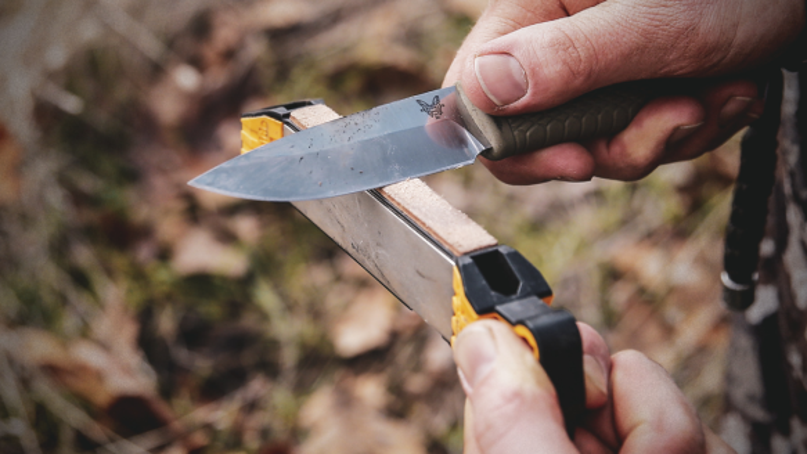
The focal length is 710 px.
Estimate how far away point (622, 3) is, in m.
0.250
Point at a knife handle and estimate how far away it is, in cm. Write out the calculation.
Pixel: (557, 119)
Edges: (471, 132), (647, 101)
Span in pixels = √((647 - 471)² + (132 - 101)²) = 179 px
True span ≈ 6.8 cm
Depth = focal length · true span / span in pixels = 710 · 6.8 / 179 = 27.0 cm
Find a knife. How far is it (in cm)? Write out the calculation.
Pixel: (414, 144)
Edges: (190, 182), (647, 98)
Span in pixels = √((647 - 190)² + (182 - 98)²) = 465 px
True span ≈ 15.9 cm
Depth = focal length · true span / span in pixels = 710 · 15.9 / 465 = 24.3 cm
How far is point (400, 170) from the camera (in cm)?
23.6
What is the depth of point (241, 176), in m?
0.232
